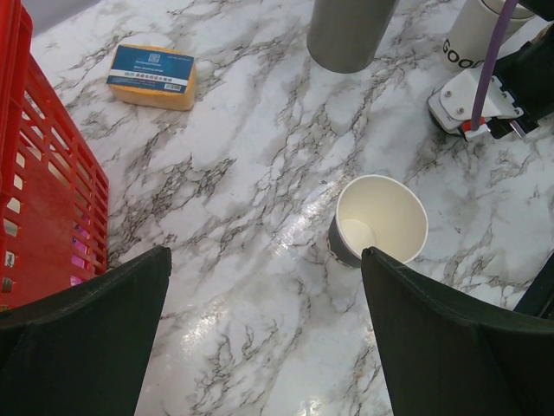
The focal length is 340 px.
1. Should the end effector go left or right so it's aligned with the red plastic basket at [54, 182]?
Left
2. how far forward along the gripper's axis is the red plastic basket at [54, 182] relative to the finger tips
Roughly 10.4 cm
